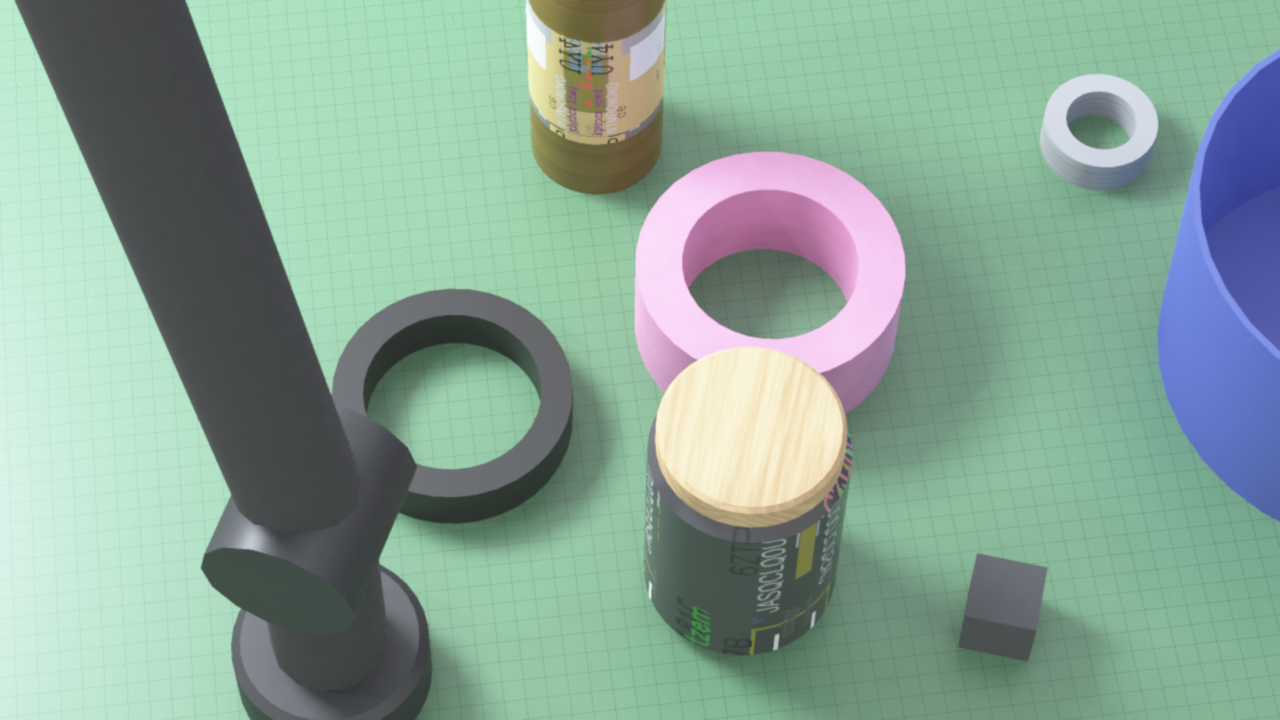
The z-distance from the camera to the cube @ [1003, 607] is 1.31 m.
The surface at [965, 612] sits 1.32 m from the camera.
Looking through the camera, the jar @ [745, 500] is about 1.23 m away.
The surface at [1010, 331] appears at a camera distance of 1.42 m.
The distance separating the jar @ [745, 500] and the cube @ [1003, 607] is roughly 0.15 m.
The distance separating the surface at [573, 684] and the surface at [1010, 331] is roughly 0.26 m.
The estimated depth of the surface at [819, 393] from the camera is 1.25 m.
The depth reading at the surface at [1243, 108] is 1.36 m.
